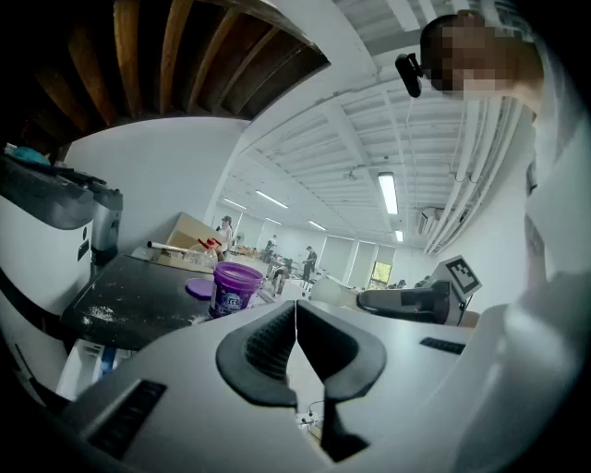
Let me check the distance from the surface at x=235, y=309 to the tub at x=236, y=287. [m] Answer: Approx. 0.08m.
By what amount is the surface at x=374, y=187 deeper than the surface at x=172, y=166, in m? Answer: Approx. 0.89m.
I wonder if the tub at x=236, y=287 is further away from the camera than the surface at x=317, y=259. Return a boolean. Answer: False
Which of these two is further from the camera: the surface at x=263, y=157, the surface at x=306, y=191? Answer: The surface at x=306, y=191.
Looking at this photo, is the surface at x=235, y=309 farther from the camera than the surface at x=256, y=320? Return a boolean. Answer: True
Quick check: how far is the surface at x=306, y=191 from the surface at x=263, y=157, in m? Answer: Approx. 1.36m.
Estimate how far the surface at x=374, y=187 lies from the surface at x=256, y=320 in the physical scene. [m] Answer: Approx. 2.43m.
What is the true 3D distance from the surface at x=172, y=166 to the surface at x=317, y=259, in m? Answer: Approx. 4.89m.
